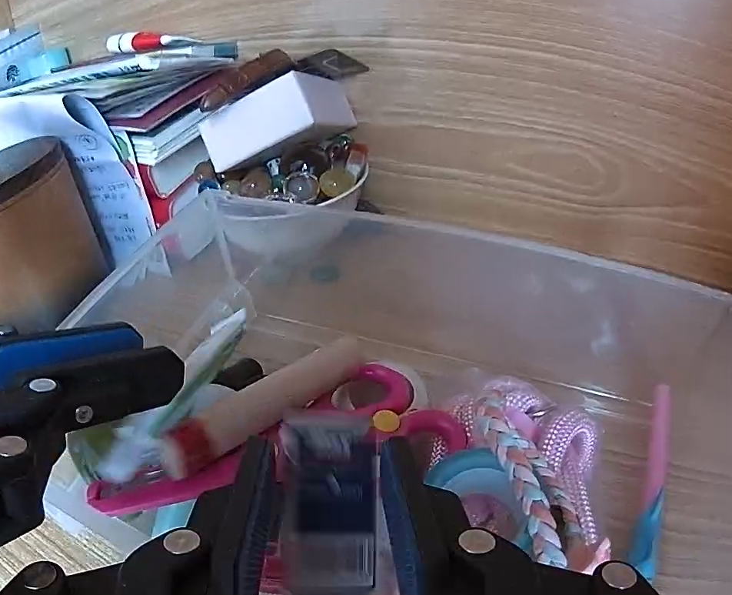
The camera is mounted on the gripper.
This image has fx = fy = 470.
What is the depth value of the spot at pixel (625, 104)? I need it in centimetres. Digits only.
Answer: 23.9
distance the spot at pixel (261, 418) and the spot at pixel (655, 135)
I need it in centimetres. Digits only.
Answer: 27.2
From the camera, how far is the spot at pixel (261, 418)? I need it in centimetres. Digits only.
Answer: 15.1
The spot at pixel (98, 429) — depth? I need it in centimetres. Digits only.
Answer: 12.9
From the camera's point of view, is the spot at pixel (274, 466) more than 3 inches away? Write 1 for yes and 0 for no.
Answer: 1
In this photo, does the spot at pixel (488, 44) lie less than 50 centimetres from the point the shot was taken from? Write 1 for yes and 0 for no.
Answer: 1
